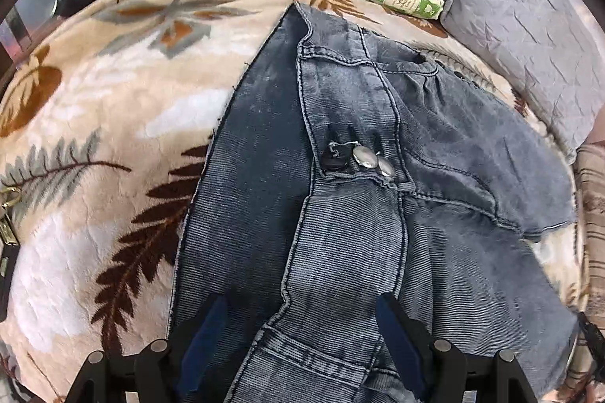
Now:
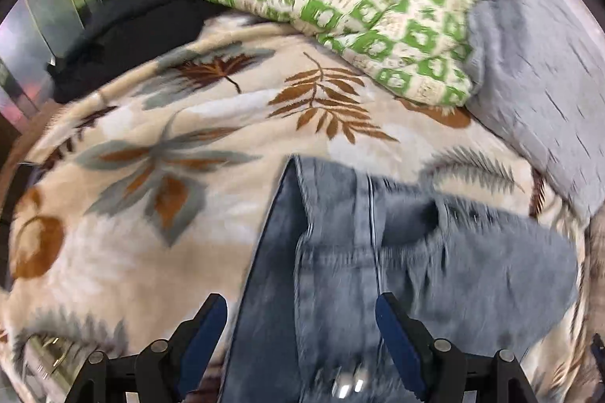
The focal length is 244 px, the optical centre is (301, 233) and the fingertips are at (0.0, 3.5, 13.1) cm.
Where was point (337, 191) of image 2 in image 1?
[331, 27]
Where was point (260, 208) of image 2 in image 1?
[261, 37]
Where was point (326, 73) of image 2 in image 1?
out of view
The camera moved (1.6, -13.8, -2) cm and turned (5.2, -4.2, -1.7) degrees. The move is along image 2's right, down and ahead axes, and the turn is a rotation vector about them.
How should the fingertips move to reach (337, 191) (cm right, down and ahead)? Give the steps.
In image 1: (331, 27)
Lens distortion: too large to triangulate
Estimated depth ≈ 19.2 cm
Right of the camera = (x - centre x) * depth / focal length = (337 - 301) * 19.2 / 244 = 2.8 cm
Down from the camera = (y - centre y) * depth / focal length = (191 - 233) * 19.2 / 244 = -3.3 cm
From the fingertips = (right, down, depth) - fingertips = (2.8, -3.3, 19.2) - (0.0, 3.5, 13.1) = (2.8, -6.8, 6.1) cm
Between the fingers? no
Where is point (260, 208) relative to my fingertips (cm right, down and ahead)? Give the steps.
In image 1: (261, 37)
Lens distortion: too large to triangulate
Estimated depth ≈ 19.5 cm
Right of the camera = (x - centre x) * depth / focal length = (260 - 301) * 19.5 / 244 = -3.3 cm
Down from the camera = (y - centre y) * depth / focal length = (208 - 233) * 19.5 / 244 = -2.0 cm
From the fingertips = (right, down, depth) - fingertips = (-3.3, -2.0, 19.5) - (0.0, 3.5, 13.1) = (-3.3, -5.5, 6.4) cm
Between the fingers? no
